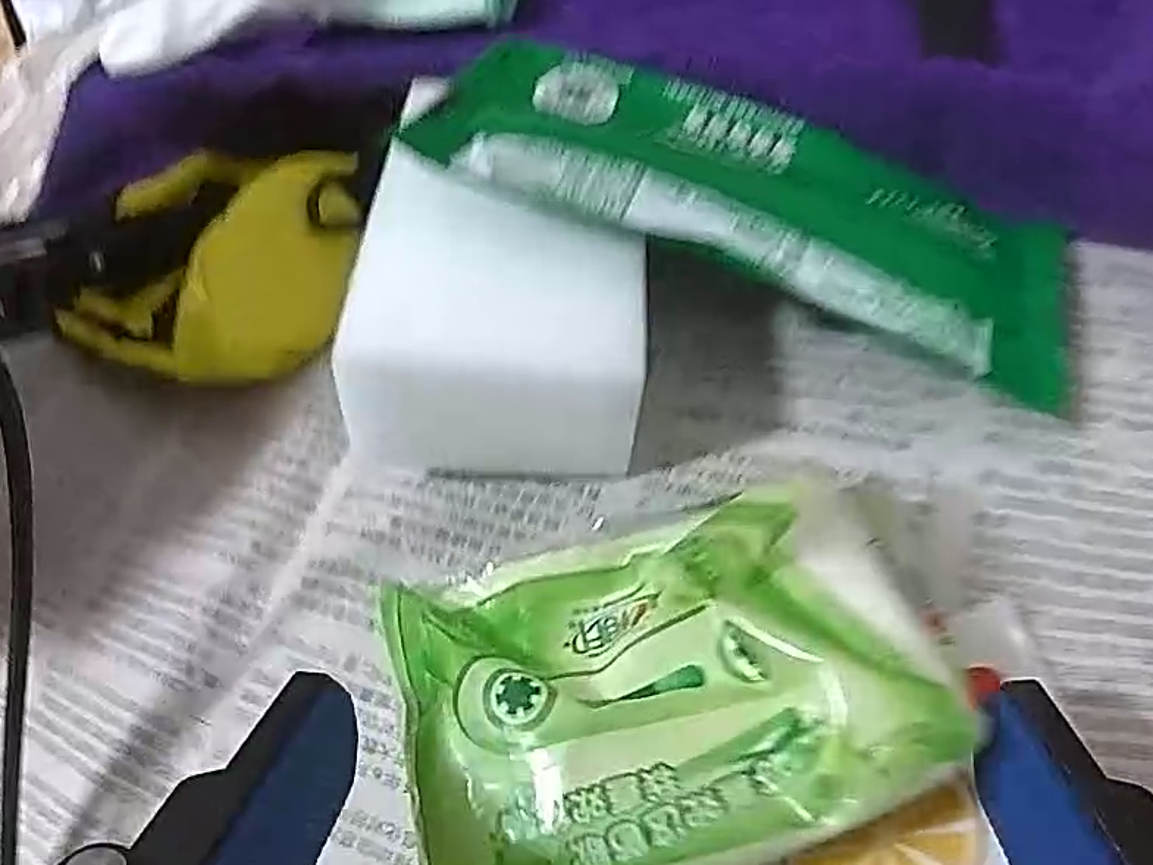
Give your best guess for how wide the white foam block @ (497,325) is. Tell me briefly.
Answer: I'd put it at 0.051 metres.
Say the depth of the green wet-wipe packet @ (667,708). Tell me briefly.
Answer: Looks like 0.110 metres.
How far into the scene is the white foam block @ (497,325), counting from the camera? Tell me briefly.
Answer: Depth: 0.141 metres.
